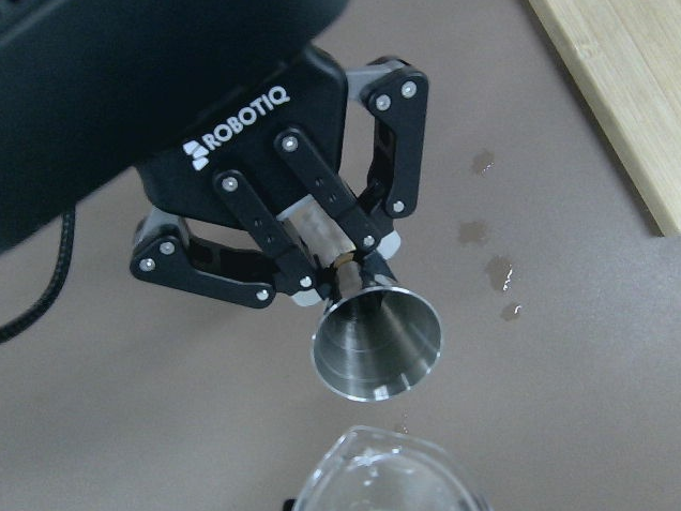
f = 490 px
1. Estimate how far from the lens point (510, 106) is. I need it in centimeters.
Point (510, 106) sits about 36 cm away.
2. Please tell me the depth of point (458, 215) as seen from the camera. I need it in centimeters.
36 cm, roughly.
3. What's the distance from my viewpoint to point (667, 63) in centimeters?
Point (667, 63) sits about 35 cm away.
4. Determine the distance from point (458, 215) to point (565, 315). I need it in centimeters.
That's roughly 10 cm.
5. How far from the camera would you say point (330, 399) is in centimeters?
35 cm or so.
